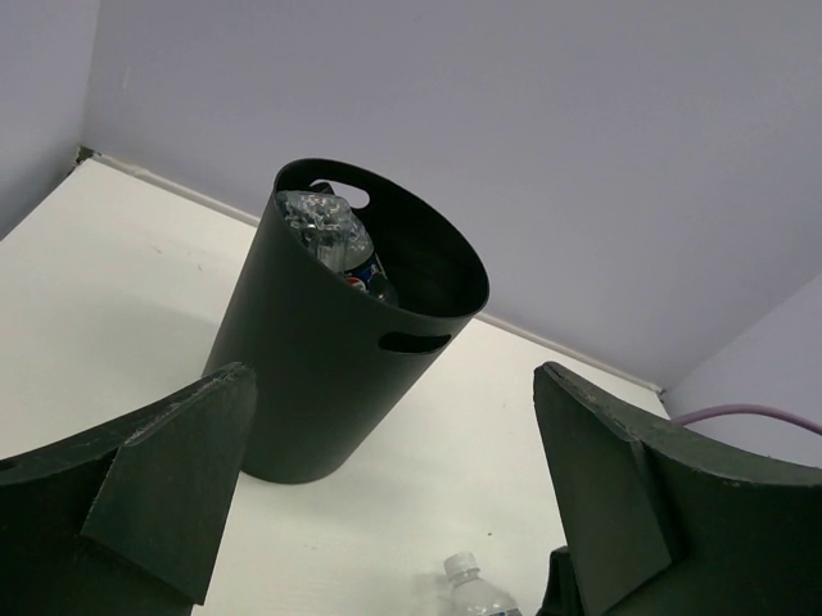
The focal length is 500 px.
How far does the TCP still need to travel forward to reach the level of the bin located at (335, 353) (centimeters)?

12.3

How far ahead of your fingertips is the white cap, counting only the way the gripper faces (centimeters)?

4.1

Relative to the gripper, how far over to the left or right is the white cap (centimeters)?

right: 5.2

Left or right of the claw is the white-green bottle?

right

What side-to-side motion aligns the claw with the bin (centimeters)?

left: 5.0

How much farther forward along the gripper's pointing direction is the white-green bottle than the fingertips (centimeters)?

1.3

